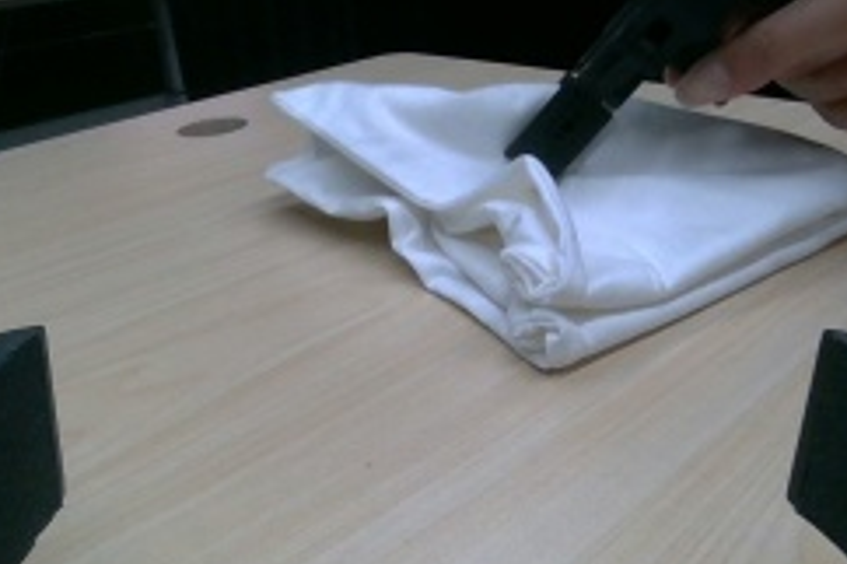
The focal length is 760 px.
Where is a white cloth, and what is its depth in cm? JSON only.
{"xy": [698, 197], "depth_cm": 28.8}
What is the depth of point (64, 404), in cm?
24.6
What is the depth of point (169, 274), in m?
0.327
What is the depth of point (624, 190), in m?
0.295
